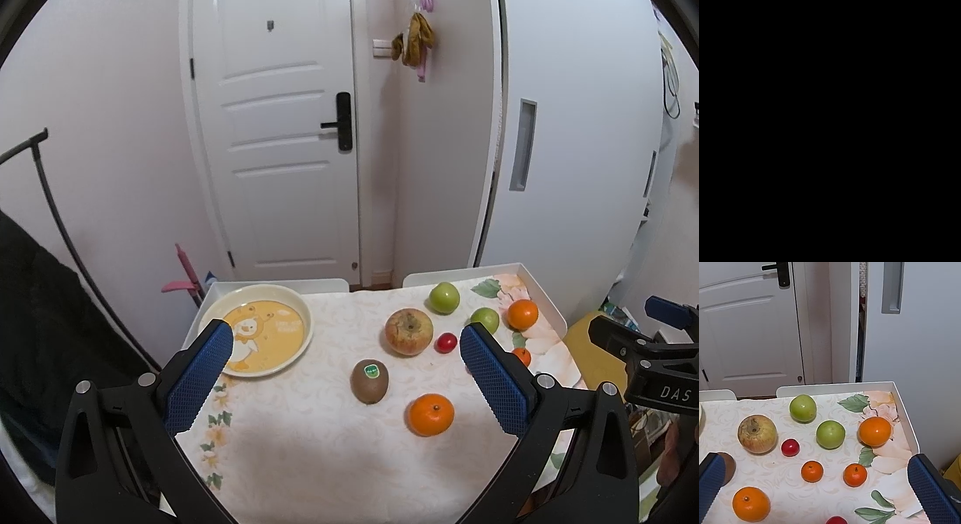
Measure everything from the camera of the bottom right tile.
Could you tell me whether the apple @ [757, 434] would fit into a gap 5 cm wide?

no

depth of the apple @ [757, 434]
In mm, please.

359 mm

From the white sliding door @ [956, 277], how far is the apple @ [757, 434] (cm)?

54.4 cm

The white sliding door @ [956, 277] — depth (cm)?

36.7 cm

